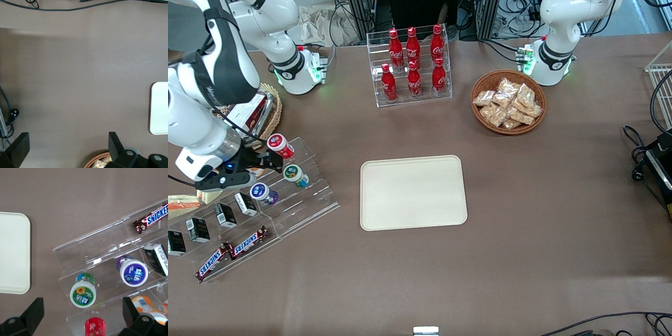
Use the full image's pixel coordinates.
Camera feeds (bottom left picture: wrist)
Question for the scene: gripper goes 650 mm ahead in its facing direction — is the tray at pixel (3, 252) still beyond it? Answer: no
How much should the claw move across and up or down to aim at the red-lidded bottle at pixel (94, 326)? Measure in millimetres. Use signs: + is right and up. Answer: (14, -118)
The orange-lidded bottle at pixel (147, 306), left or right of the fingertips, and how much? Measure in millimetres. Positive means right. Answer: 115
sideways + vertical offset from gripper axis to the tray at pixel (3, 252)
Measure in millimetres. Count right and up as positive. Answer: (-287, 15)
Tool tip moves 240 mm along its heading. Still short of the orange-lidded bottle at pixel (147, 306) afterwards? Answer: no
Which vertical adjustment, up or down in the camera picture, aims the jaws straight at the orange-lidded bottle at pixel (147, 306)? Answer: down
